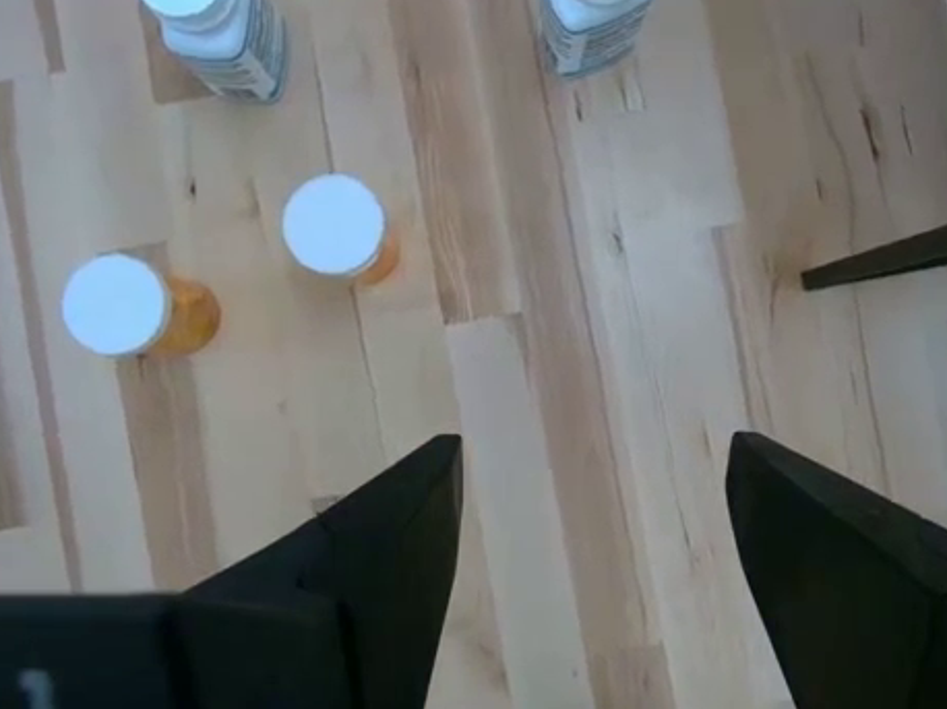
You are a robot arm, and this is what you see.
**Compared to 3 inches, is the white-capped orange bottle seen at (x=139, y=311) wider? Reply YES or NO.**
NO.

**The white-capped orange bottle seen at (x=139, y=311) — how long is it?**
2.8 inches or so.

